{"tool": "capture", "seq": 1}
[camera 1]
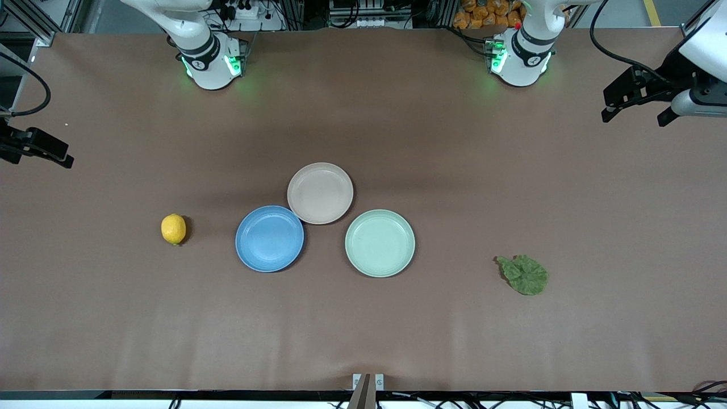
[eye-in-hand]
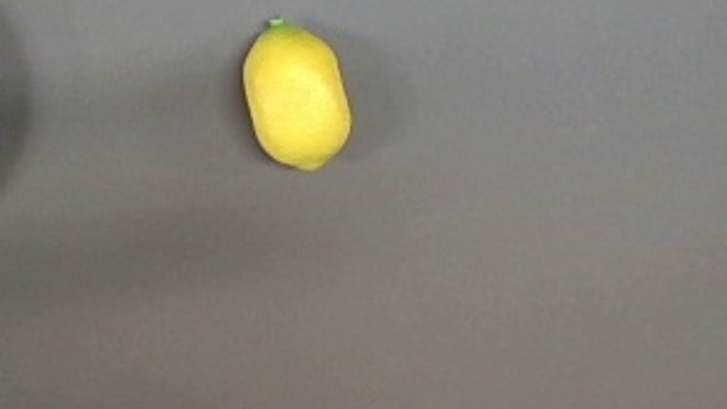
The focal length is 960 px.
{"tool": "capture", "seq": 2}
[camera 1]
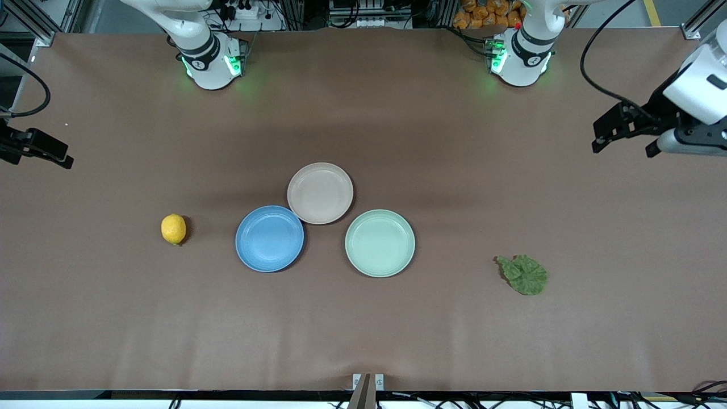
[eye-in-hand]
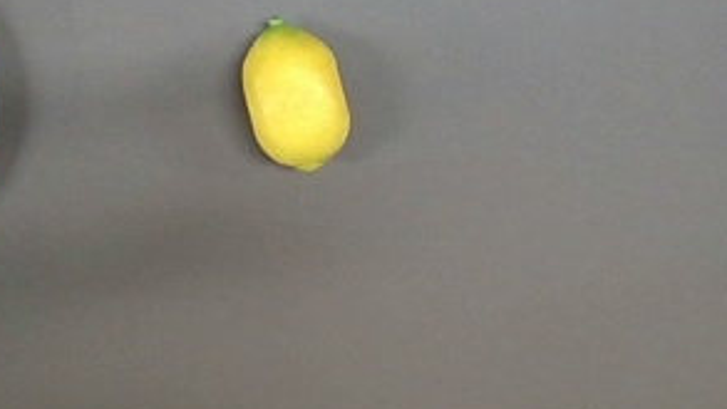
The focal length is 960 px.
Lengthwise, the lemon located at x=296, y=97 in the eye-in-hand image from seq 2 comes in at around 9.2 centimeters.
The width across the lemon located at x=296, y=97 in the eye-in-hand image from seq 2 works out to 5.8 centimeters.
